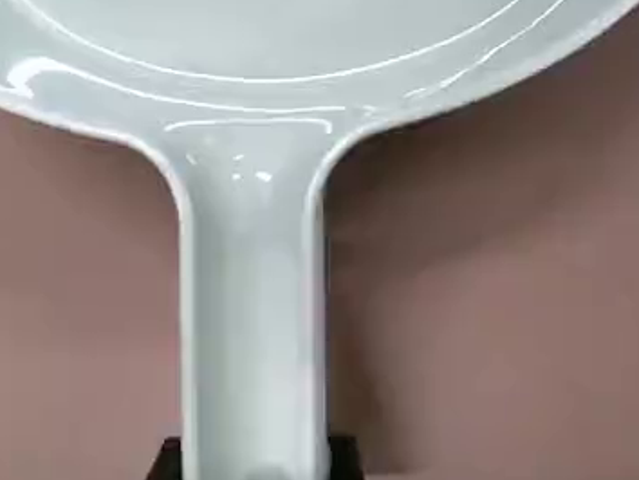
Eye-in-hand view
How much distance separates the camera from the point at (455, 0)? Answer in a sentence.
I'd estimate 183 mm.
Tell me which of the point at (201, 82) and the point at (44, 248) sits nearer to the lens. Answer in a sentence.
It looks like the point at (201, 82) is nearer.
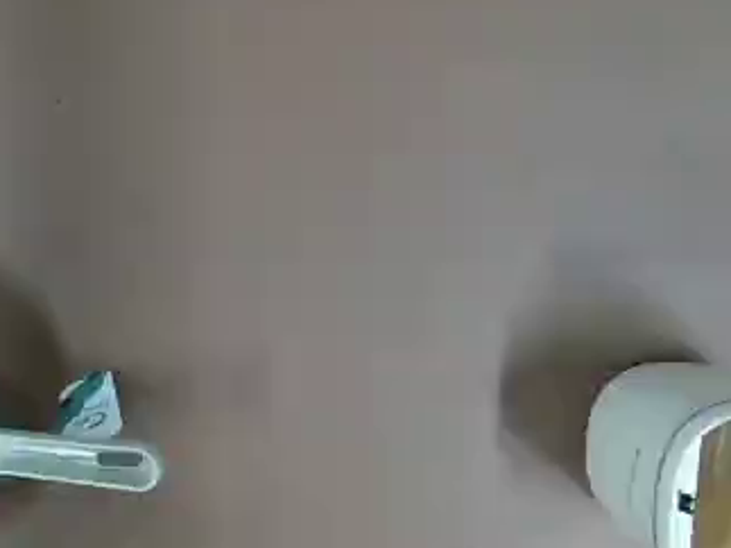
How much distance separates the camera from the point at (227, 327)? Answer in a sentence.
I'd estimate 640 mm.
